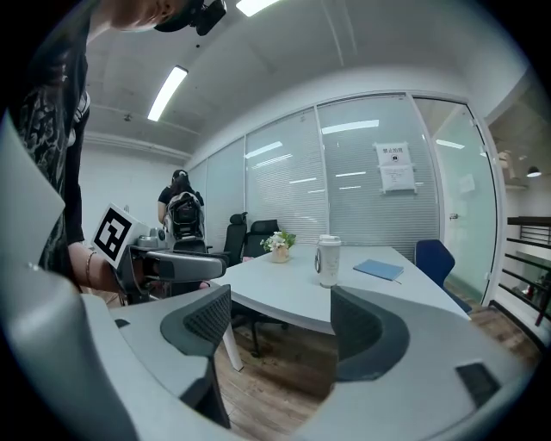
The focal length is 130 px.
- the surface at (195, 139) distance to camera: 2.774 metres
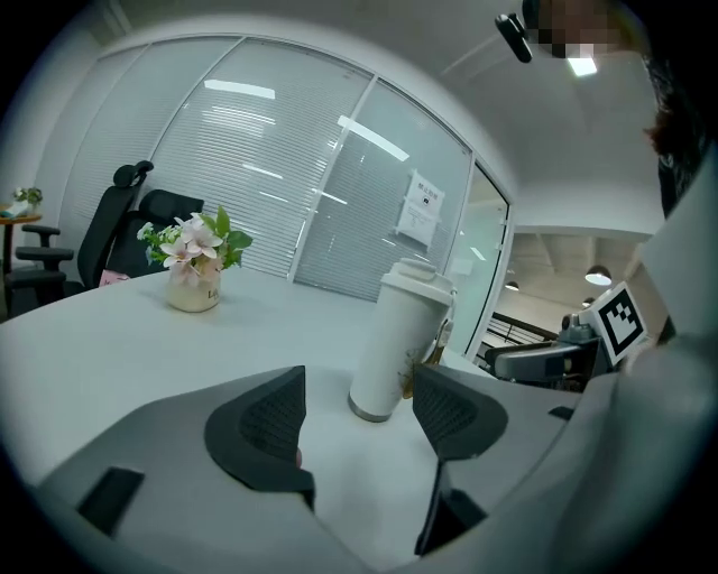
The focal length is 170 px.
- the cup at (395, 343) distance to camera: 0.170 metres
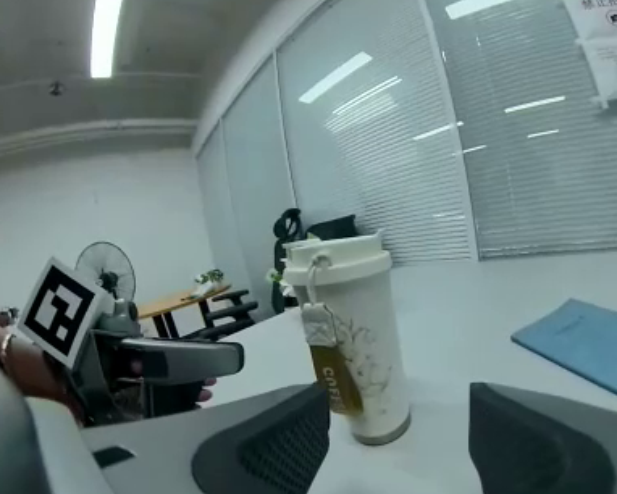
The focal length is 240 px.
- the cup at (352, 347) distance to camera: 0.175 metres
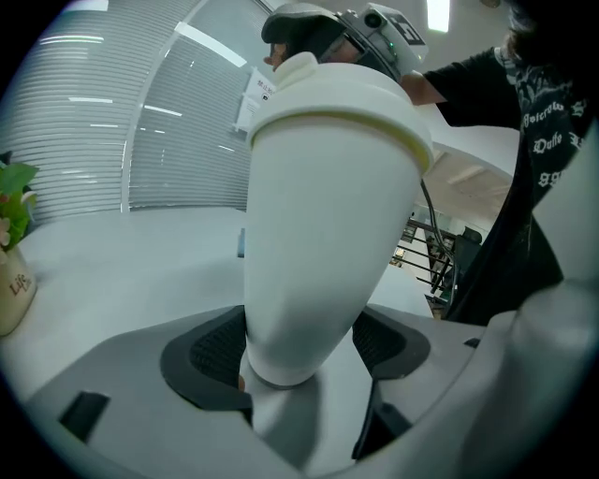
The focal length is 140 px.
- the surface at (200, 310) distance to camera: 0.146 metres
